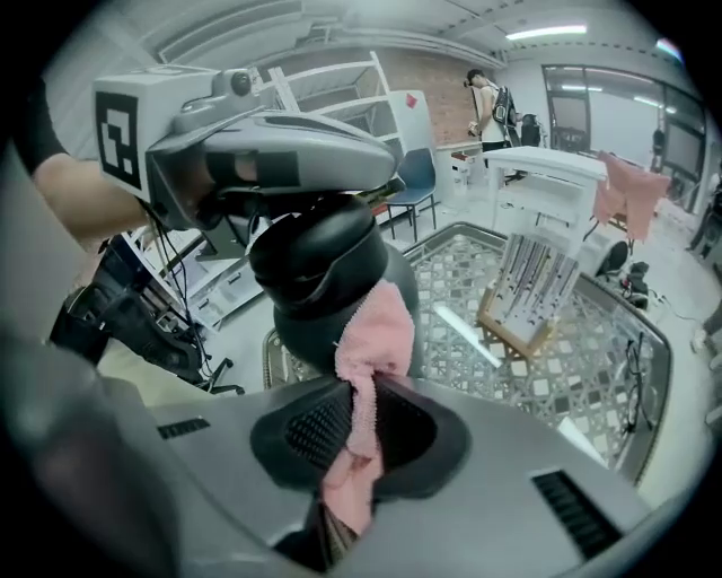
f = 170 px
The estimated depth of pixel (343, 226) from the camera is 88 mm.
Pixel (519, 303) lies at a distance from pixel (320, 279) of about 234 mm.
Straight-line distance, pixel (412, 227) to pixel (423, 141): 1078 mm.
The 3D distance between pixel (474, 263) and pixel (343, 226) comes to 349 mm.
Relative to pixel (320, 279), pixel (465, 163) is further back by 1762 mm.
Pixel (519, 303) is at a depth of 171 mm.
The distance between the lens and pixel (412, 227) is 1877 mm.
